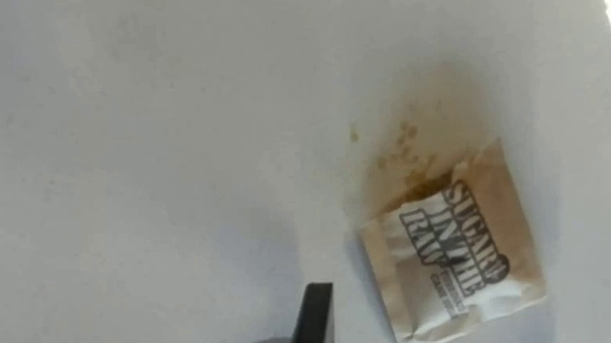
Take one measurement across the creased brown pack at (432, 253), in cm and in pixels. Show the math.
True span: about 4.6 cm
Opposite edges: (375, 274), (526, 221)
Span in pixels = sqrt((526 - 375)^2 + (274 - 221)^2) = 160 px
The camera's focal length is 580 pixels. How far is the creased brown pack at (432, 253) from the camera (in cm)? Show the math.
Distance from the camera = focal length * true span / span in pixels = 580 * 4.6 / 160 = 16.7 cm
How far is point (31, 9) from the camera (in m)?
0.146
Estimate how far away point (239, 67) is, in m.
0.156
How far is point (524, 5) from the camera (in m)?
0.162
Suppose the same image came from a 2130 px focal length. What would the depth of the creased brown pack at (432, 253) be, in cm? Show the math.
Distance from the camera = focal length * true span / span in pixels = 2130 * 4.6 / 160 = 61.2 cm
